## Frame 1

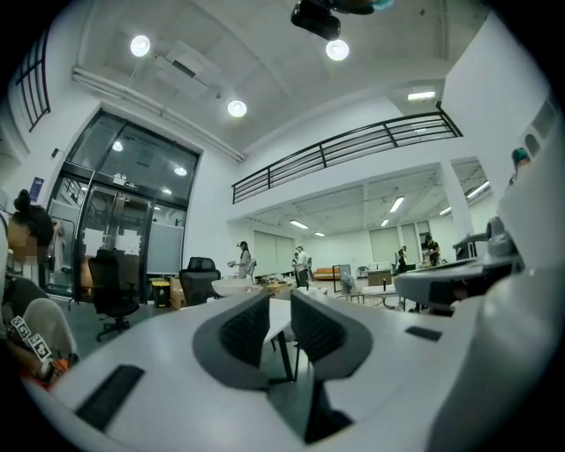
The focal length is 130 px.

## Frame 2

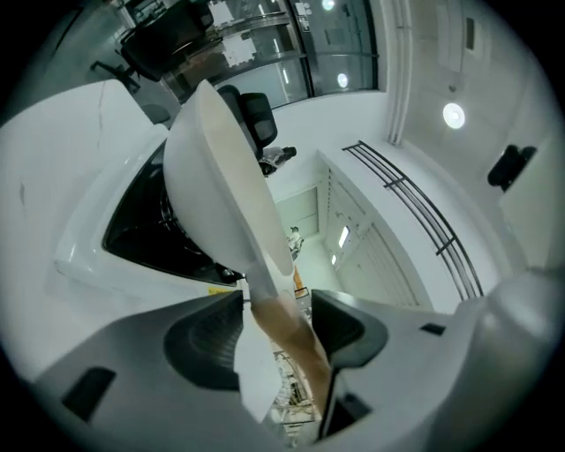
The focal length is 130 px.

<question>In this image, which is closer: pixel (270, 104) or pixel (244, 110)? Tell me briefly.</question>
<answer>Pixel (244, 110), I think.</answer>
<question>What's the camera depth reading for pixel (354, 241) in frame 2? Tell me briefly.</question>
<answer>Approximately 331 cm.</answer>
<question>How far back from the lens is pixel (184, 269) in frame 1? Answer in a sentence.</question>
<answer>That's 125 cm.</answer>
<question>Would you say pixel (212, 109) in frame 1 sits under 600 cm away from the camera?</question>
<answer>Yes.</answer>
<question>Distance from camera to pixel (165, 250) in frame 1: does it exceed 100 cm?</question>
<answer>Yes.</answer>
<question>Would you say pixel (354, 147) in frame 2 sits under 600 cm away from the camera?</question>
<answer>Yes.</answer>
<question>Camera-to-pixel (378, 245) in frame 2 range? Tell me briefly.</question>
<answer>Roughly 240 cm.</answer>
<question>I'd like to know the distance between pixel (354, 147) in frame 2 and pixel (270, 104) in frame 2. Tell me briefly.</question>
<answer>~223 cm</answer>
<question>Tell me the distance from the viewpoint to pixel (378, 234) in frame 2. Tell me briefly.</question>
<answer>229 cm or so.</answer>
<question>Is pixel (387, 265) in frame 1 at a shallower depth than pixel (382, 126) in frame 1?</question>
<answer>No.</answer>
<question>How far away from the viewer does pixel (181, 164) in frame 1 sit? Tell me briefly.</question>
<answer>Maybe 323 cm.</answer>
